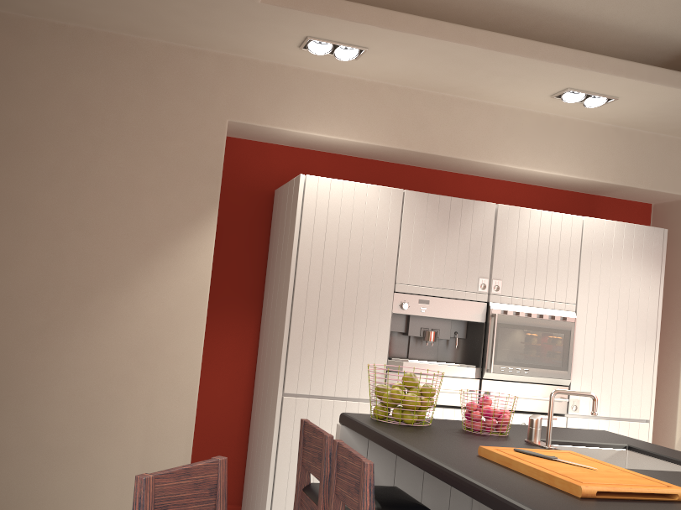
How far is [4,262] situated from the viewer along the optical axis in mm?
4134

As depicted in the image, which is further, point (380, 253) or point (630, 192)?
point (630, 192)

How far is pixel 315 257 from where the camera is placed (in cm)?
436

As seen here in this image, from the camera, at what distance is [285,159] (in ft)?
16.7

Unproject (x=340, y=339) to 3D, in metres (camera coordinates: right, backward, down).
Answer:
(0.00, -4.39, 0.50)

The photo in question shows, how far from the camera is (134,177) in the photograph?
4372 millimetres

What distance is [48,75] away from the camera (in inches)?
168

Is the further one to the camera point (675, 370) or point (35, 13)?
point (675, 370)

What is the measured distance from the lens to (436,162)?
5.19 m

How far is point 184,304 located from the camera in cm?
442

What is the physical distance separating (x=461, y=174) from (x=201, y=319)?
7.32 feet

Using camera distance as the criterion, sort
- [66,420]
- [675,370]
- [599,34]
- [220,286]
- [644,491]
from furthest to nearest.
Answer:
[675,370], [220,286], [599,34], [66,420], [644,491]

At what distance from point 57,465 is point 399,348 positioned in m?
2.16

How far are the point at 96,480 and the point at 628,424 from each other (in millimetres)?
3372

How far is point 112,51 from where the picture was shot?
4.37 metres

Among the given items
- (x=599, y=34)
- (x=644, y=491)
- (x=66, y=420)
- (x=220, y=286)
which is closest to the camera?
(x=644, y=491)

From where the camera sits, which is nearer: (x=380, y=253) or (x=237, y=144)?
(x=380, y=253)

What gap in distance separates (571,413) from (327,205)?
6.78 feet

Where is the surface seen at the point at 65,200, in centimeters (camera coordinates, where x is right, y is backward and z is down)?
(-159, -425, -32)

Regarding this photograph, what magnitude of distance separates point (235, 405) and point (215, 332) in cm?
51

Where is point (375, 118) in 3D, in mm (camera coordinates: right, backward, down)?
(226, -4846, -880)

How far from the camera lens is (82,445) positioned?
4.21m

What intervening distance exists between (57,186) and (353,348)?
197 centimetres
